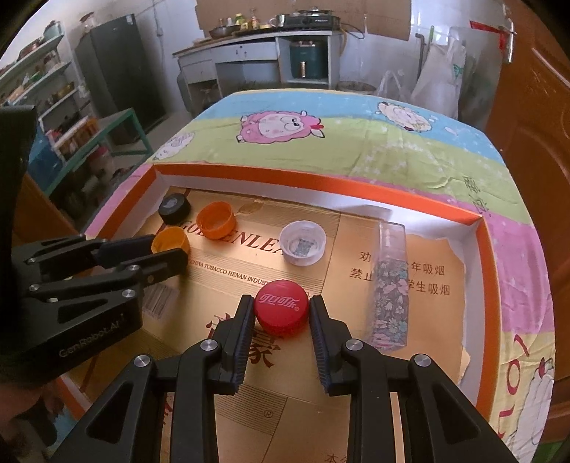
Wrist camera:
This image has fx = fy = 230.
Pick the farther one: pixel (230, 432) or pixel (440, 326). Answer: Pixel (440, 326).
Please report the distance between the lens and pixel (302, 232). Report lengths in centimeters. Round it. Answer: 15 cm.
What's the camera-distance offset of pixel (401, 68) beyond pixel (228, 140)? Report lengths in centimeters. Round it. Answer: 93 cm.
Tell me how far into the scene pixel (430, 161) sits, measured from the camera. Report lengths in centimeters. Round it. Answer: 21 cm.
If I'm looking through this camera, how far away is pixel (277, 123)? Report lengths in centimeters. Round it. Answer: 29 cm.
Estimate the distance that separates pixel (440, 326) and pixel (277, 123). Report lengths in centimeters. Round it. Answer: 29 cm.
Tell me how far it is between pixel (430, 161) and pixel (230, 432). Report lengths in centimeters. Round it. Answer: 30 cm.
